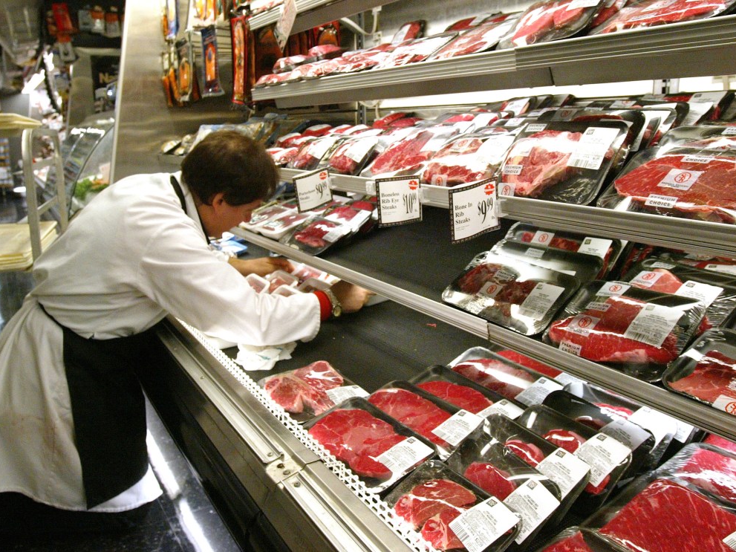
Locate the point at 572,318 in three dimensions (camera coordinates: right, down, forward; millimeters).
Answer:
(540, 111, 1393)

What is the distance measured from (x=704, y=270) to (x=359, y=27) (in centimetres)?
212

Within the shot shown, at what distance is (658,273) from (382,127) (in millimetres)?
1382

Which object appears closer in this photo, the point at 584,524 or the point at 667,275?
the point at 584,524

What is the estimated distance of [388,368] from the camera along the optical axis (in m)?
2.00

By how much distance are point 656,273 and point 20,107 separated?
1508cm

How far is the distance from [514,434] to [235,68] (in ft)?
8.92

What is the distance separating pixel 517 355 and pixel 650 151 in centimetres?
94

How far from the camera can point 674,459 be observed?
1.42 metres

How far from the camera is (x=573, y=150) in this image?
54.3 inches

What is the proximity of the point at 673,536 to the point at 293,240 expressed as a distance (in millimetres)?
1749

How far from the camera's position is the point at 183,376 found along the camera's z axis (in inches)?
83.6

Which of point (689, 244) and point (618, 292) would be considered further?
point (618, 292)

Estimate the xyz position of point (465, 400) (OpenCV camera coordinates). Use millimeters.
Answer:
(317, 406, 1735)

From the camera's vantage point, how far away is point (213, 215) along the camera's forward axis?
2171 millimetres

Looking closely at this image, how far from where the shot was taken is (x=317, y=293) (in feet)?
7.65

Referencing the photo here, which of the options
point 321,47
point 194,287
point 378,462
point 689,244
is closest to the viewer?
point 689,244

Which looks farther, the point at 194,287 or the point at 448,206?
the point at 194,287

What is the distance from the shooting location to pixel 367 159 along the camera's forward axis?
211 centimetres

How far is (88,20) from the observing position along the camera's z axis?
600 centimetres

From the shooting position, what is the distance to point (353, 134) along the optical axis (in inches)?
96.3

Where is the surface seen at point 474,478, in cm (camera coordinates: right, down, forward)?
(28, 52, 138)

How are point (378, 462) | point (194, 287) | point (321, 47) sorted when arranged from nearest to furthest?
point (378, 462)
point (194, 287)
point (321, 47)
